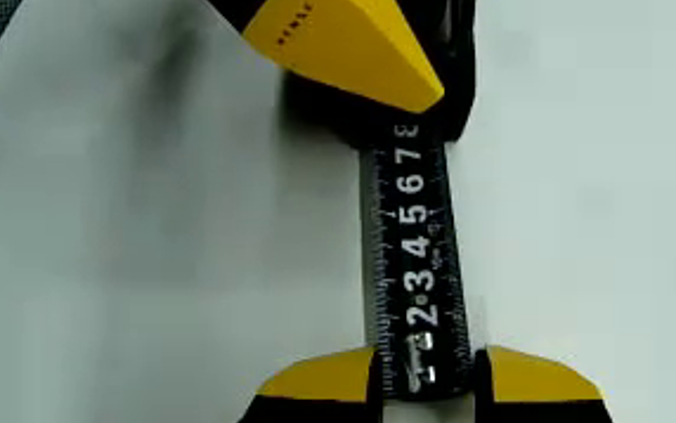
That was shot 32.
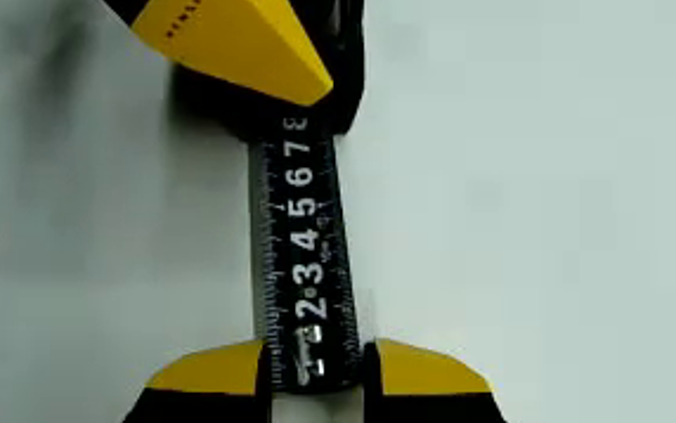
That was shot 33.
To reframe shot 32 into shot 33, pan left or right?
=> Right
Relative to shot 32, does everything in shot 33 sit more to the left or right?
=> Left
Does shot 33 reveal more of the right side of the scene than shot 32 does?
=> Yes
